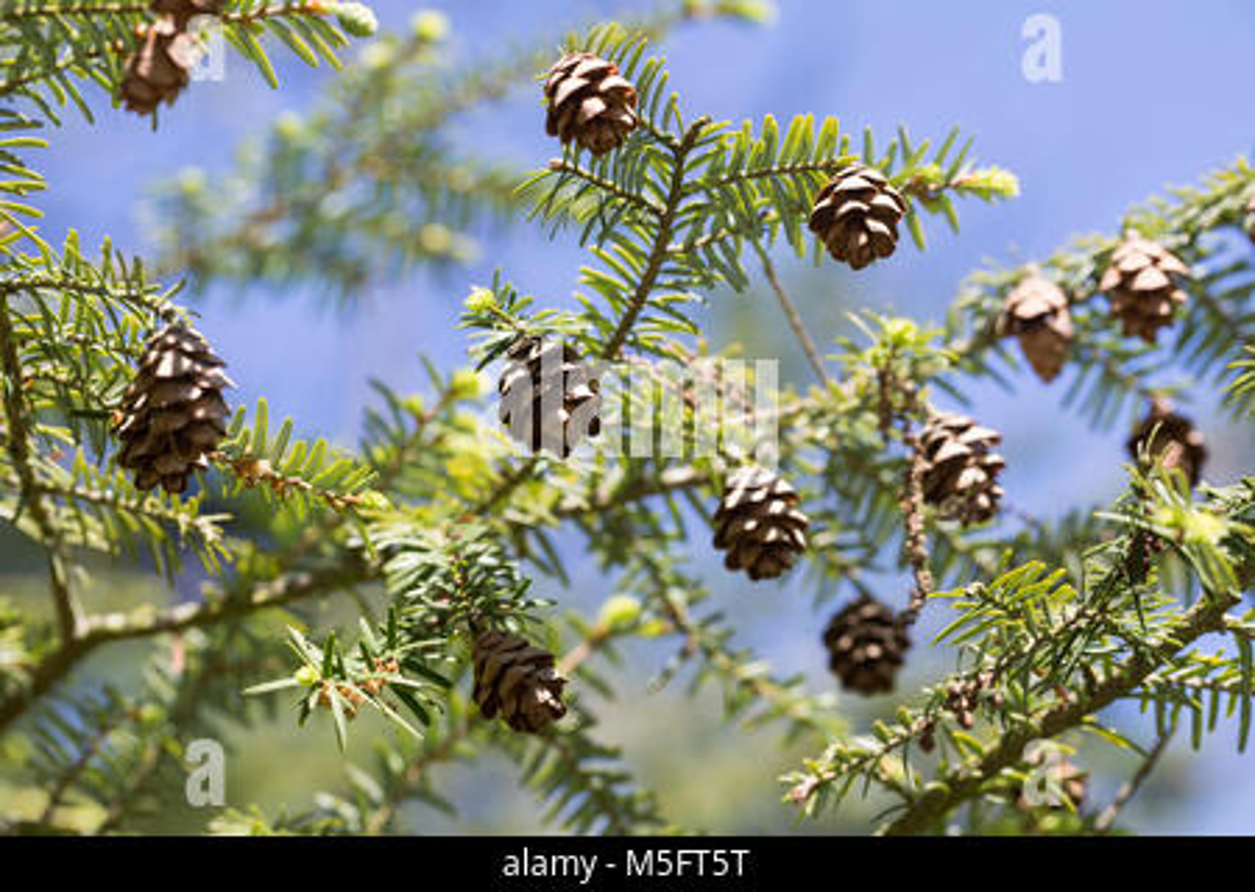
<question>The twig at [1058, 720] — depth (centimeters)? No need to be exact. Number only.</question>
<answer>23</answer>
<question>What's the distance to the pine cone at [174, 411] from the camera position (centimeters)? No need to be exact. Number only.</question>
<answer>22</answer>
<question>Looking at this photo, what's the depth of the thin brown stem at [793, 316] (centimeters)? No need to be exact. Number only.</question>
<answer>27</answer>
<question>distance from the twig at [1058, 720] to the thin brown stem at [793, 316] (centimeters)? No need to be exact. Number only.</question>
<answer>7</answer>
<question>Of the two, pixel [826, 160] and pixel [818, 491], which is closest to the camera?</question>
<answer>pixel [826, 160]</answer>
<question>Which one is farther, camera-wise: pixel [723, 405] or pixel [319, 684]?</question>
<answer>pixel [723, 405]</answer>
